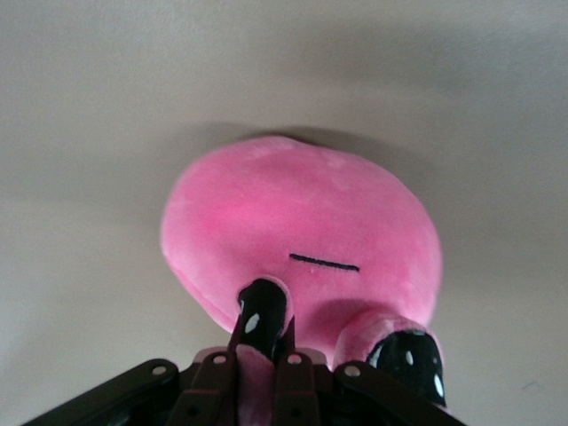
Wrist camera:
Input: What distance is the pink toy at (302, 223) from the camera at?
Output: roughly 192 millimeters
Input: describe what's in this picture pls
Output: A rounded pink plush with a short black stitched line and black, white-spotted parts sits at a black gripper's fingers against a plain greyish surface.
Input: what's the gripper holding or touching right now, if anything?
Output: It's gripping a pink plush toy by one of its black-and-pink limbs.
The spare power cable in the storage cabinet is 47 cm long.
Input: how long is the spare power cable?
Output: The spare power cable is 47 cm long.
Input: Estimate how far from the lens the point at (383, 183) is.
Output: roughly 249 millimeters
